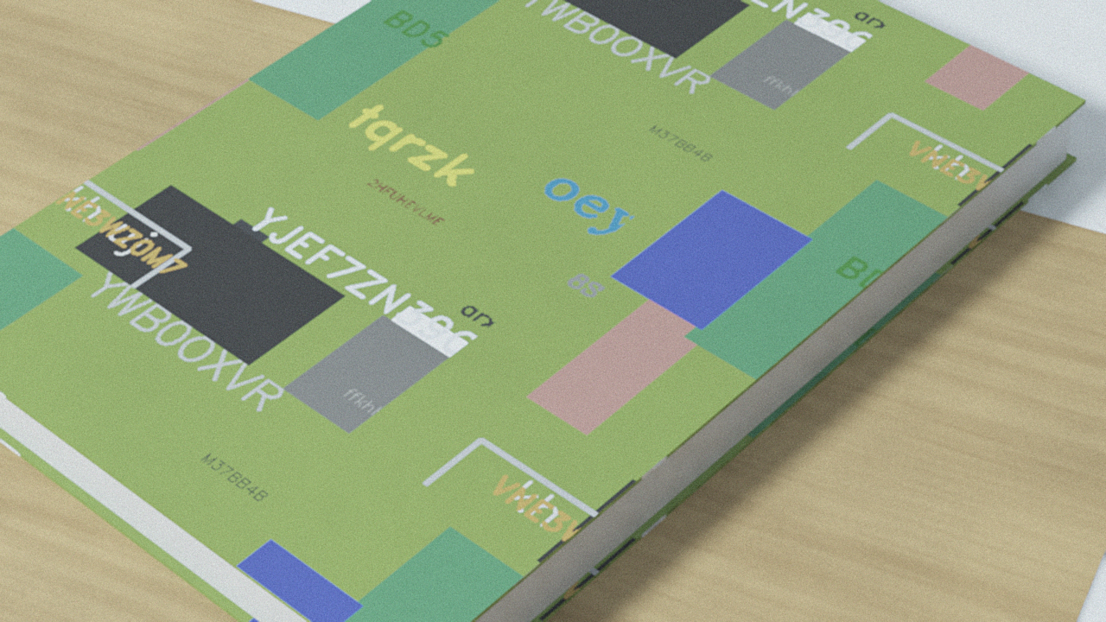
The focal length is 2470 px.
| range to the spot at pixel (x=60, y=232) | 49.2 cm |
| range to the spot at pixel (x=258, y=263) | 48.4 cm |
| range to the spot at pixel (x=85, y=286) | 48.0 cm |
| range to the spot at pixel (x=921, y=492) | 45.9 cm |
